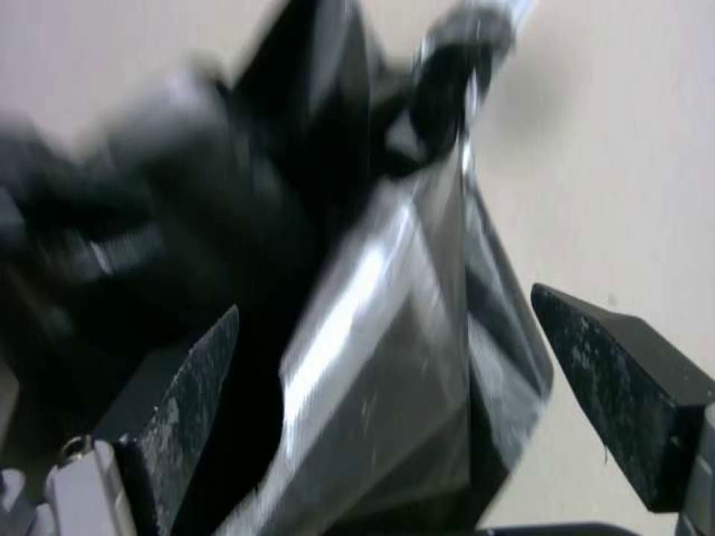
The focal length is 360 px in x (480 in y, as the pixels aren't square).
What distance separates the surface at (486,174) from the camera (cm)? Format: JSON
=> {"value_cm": 25.2}
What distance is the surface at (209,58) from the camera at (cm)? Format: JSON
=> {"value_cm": 32.5}
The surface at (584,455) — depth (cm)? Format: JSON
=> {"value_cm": 23.8}
